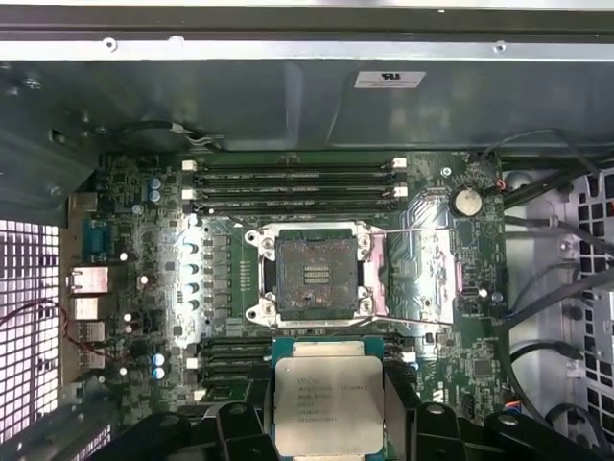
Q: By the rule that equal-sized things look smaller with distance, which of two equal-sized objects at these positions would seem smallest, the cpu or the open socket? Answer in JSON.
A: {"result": "the open socket"}
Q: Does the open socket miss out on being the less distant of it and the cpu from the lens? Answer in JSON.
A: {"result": "yes"}
